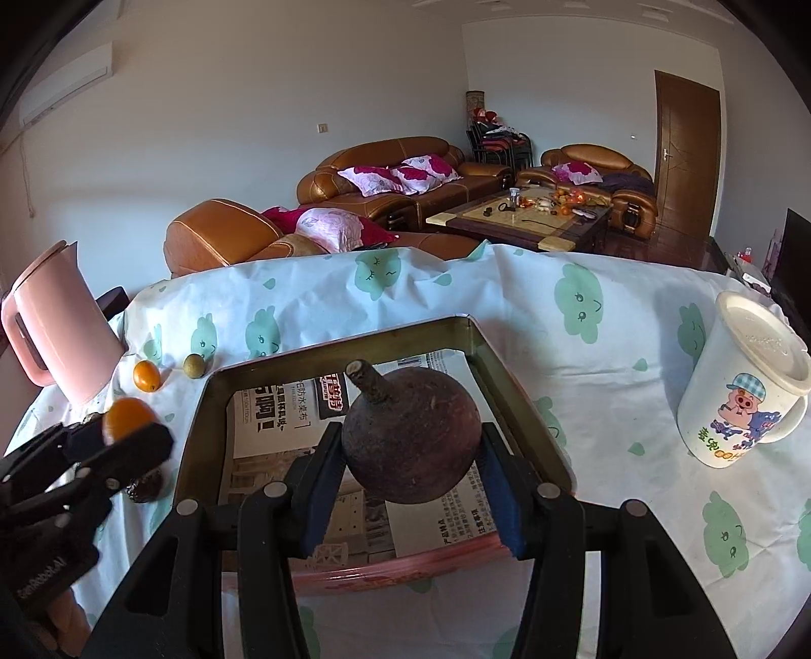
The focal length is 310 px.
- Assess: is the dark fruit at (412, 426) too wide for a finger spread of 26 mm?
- yes
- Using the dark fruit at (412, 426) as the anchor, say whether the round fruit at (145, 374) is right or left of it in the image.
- left
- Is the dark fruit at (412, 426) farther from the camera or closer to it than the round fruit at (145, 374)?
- closer
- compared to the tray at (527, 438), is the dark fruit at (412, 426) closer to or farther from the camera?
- closer
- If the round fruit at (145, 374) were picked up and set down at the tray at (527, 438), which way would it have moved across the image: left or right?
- right
